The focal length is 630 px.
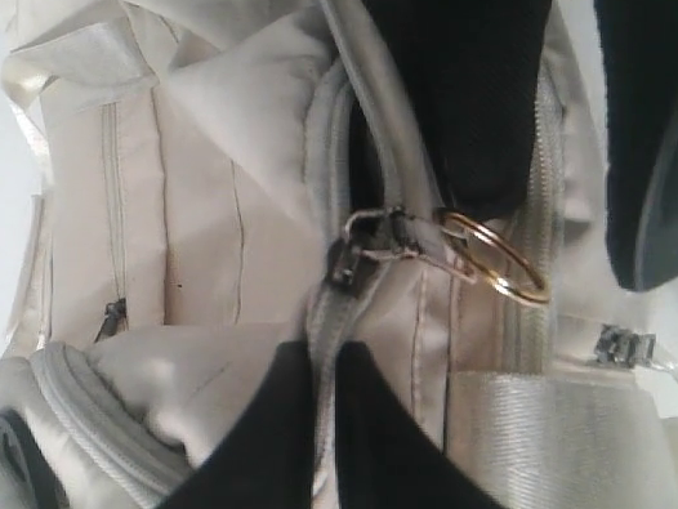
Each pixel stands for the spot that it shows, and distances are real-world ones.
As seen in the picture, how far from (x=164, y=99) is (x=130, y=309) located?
0.434ft

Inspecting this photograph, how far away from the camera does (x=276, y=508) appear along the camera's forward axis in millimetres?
71

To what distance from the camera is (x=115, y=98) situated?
1.342 feet

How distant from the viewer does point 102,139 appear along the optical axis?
411 mm

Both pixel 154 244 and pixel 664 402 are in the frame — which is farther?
pixel 154 244

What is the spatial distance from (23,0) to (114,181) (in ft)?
0.407

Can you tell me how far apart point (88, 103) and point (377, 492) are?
0.410 meters

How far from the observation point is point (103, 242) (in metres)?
0.394

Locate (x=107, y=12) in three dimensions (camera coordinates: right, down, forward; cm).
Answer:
(-14.3, -15.0, 38.2)

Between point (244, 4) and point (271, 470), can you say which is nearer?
point (271, 470)

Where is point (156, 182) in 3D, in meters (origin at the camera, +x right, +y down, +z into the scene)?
(-0.111, -0.044, 0.380)

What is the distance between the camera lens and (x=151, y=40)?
1.253 ft

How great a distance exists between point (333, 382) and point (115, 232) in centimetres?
32.2

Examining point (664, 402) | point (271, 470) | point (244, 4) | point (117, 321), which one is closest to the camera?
point (271, 470)

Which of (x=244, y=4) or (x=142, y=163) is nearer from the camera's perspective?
(x=244, y=4)

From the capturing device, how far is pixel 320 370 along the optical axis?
10.4 cm

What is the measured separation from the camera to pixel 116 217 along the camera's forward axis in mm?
391

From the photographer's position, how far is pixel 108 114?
0.412 metres

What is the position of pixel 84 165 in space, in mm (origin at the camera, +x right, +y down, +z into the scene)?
(-170, -59, 417)

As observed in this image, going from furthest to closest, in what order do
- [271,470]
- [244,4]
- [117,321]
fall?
[117,321] > [244,4] > [271,470]

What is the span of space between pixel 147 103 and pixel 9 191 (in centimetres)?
22.1

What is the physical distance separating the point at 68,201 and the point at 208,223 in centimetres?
13.0

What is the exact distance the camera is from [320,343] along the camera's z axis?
0.372ft
